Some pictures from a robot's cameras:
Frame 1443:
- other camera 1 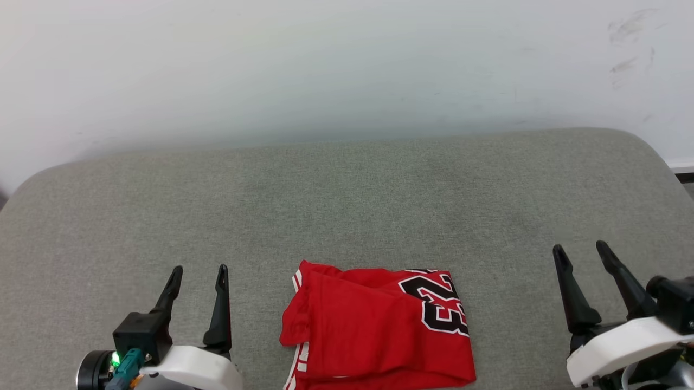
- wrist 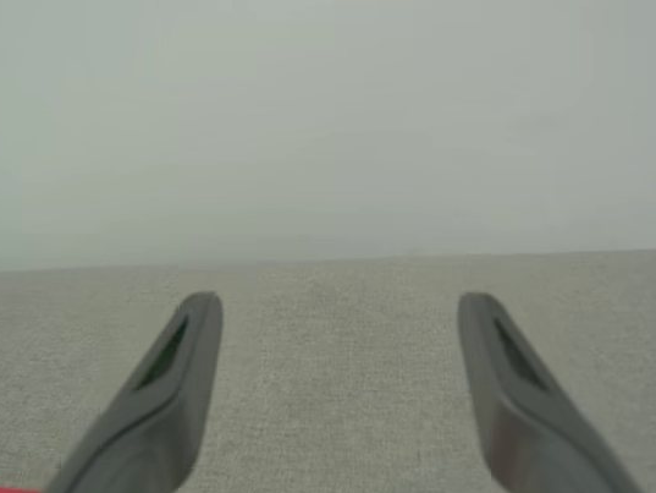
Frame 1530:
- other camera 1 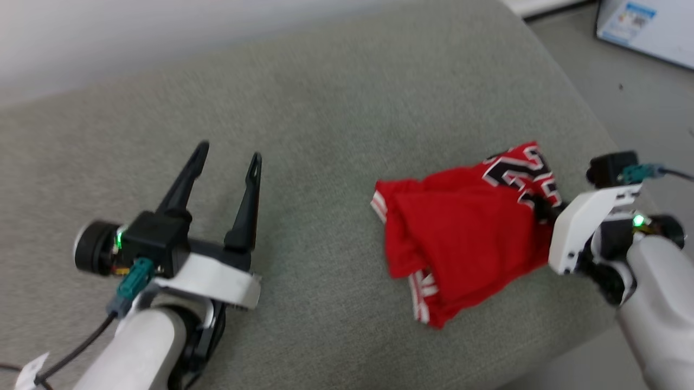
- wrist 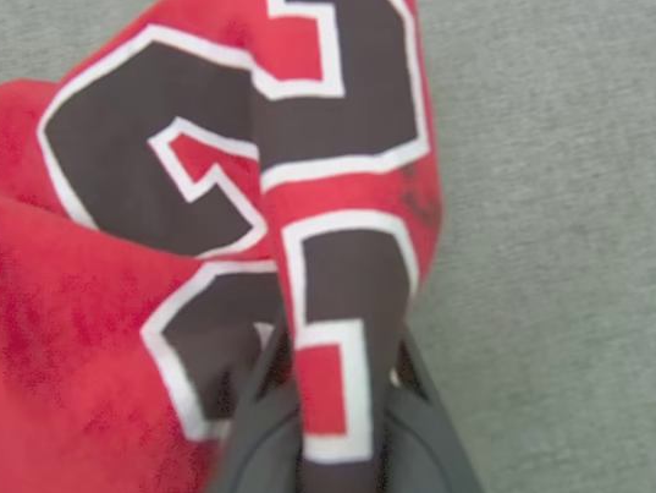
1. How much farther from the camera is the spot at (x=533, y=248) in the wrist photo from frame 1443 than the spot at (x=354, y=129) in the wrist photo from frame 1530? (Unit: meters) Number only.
0.618
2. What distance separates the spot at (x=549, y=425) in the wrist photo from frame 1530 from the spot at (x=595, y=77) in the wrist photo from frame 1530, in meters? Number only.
0.100
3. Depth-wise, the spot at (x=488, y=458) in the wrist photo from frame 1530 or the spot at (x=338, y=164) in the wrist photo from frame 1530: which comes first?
spot at (x=338, y=164) in the wrist photo from frame 1530
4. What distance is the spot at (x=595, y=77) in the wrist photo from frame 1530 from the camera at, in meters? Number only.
0.173
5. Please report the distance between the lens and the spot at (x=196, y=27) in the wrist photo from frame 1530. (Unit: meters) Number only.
0.105
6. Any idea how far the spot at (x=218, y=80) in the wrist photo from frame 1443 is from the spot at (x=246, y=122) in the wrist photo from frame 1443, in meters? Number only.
0.054
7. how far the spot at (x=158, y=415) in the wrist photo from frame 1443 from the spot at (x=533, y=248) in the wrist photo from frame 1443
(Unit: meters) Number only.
0.679
